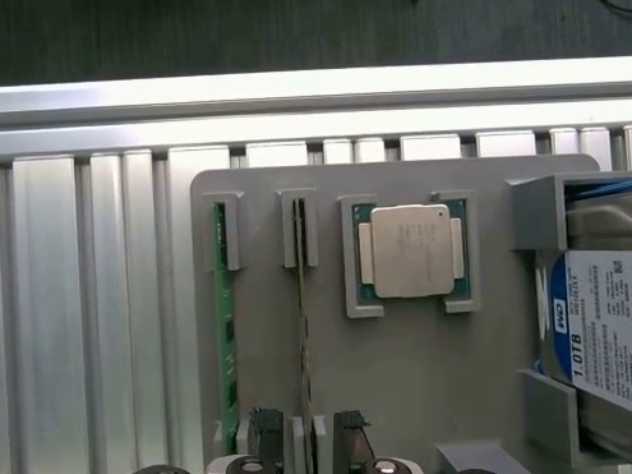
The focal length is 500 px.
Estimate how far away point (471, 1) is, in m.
1.126
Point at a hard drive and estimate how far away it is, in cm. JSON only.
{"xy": [614, 295], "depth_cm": 18.8}
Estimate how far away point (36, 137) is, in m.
0.255
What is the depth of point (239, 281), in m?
0.248
